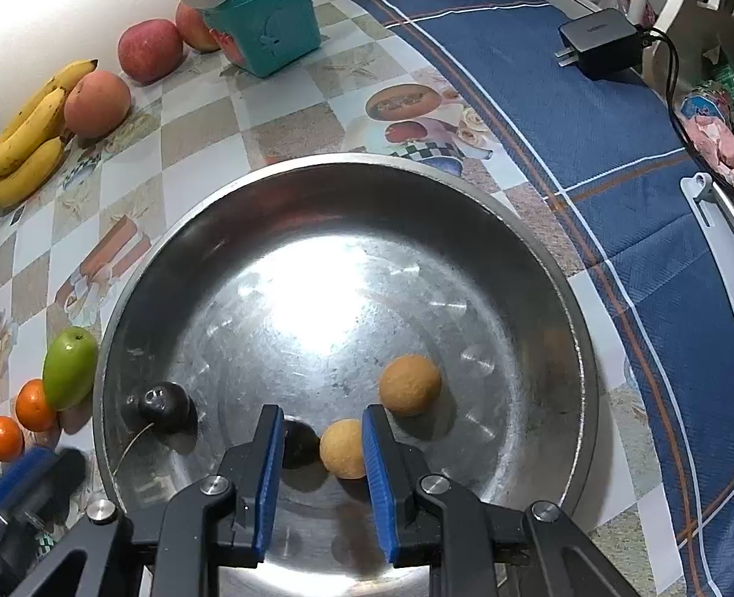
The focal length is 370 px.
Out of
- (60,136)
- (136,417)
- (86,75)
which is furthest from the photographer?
(60,136)

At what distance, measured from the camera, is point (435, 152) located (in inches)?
8.45

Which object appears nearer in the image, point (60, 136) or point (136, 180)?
point (136, 180)

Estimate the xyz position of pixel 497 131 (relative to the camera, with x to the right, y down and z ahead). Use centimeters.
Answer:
(8.8, -11.0, 21.8)

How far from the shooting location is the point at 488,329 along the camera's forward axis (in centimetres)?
17.4

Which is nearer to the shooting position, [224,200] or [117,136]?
[224,200]

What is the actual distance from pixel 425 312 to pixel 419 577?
127mm

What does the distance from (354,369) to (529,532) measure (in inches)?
4.77

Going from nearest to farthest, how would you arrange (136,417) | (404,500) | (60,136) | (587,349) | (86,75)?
(404,500)
(587,349)
(136,417)
(86,75)
(60,136)

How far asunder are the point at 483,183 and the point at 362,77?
0.433 ft

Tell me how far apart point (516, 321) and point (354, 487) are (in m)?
0.108

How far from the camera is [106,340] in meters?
0.161

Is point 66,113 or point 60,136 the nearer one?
point 66,113

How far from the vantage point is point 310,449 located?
0.161 m

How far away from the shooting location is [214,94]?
27.0 cm

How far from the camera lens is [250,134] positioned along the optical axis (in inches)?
9.47

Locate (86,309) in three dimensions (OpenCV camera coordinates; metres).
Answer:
(-0.198, 0.005, 0.210)

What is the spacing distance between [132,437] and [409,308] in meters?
0.160

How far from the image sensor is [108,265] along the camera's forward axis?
0.219m

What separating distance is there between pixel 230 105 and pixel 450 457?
29.3 cm

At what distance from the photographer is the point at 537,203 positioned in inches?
7.71

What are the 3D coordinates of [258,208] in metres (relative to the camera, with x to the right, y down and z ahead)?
(-0.058, -0.049, 0.191)

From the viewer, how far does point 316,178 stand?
18.5cm
